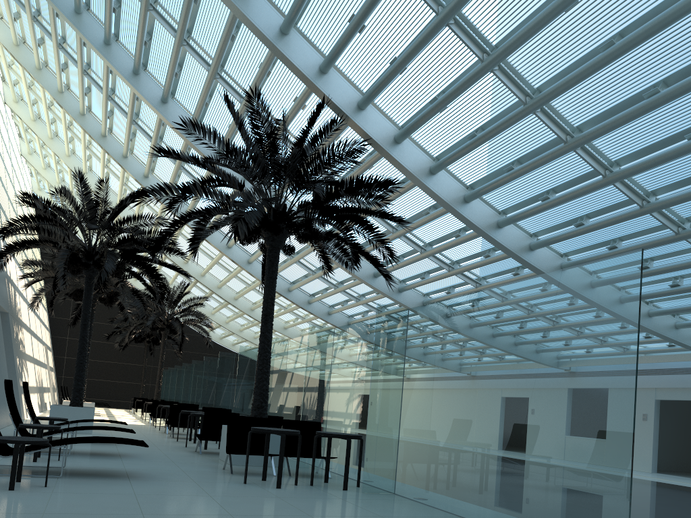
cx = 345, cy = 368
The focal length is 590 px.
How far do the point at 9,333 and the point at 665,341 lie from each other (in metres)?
19.0

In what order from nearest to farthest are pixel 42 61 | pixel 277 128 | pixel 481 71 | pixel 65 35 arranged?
1. pixel 481 71
2. pixel 277 128
3. pixel 65 35
4. pixel 42 61

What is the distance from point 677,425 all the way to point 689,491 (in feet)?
25.1

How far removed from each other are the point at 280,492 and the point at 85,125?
1862 centimetres

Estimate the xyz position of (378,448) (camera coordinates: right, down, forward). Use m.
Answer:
(0.47, 1.11, 8.20)

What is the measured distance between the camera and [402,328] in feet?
27.6

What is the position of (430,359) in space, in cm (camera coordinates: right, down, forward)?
(113, -12, 776)

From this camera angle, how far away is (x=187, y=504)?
6.14 meters

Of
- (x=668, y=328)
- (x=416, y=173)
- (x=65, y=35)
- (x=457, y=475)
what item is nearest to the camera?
(x=457, y=475)

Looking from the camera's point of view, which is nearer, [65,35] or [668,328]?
[668,328]

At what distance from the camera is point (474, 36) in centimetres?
889

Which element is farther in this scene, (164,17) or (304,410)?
(164,17)

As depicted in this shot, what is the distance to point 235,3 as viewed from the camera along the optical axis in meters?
10.5

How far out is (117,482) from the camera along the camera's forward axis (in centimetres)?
720

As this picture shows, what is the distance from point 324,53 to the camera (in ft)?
36.9

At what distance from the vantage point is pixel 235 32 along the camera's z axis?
12.1 meters

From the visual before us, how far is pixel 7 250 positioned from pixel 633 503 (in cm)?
1459

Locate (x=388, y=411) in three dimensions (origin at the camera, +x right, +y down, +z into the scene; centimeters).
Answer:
(60, 60, 828)

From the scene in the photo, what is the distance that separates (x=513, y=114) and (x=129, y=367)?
33.9m

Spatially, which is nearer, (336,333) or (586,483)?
(586,483)

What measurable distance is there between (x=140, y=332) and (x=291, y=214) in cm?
2610

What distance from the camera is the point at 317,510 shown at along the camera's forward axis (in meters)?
6.39

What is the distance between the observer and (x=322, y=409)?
1093 cm
